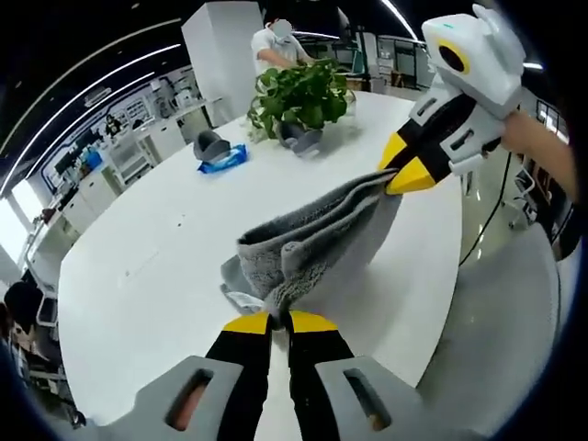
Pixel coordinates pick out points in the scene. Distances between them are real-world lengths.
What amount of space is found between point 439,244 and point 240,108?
315.4cm

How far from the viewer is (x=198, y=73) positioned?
252.5cm

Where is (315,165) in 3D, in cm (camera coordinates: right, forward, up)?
(8.1, 52.8, 16.3)

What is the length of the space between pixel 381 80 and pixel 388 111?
7.692 feet

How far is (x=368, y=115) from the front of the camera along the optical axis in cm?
80.4

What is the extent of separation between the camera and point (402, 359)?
0.610 ft

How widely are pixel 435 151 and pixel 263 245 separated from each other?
6.06 inches

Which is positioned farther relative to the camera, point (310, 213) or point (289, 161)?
point (289, 161)

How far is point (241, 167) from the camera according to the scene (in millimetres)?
592

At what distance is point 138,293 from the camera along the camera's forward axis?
1.065ft

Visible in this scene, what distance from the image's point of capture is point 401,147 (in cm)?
14.4

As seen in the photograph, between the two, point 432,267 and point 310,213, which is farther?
point 432,267

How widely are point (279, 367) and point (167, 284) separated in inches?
10.82

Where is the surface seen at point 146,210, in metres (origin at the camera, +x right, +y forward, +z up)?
(-0.479, 0.540, 0.045)

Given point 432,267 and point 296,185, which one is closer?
point 432,267

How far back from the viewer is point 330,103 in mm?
510

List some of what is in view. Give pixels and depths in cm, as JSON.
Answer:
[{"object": "white counter", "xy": [165, 257], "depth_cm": 38.5}]

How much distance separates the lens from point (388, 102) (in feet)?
3.29
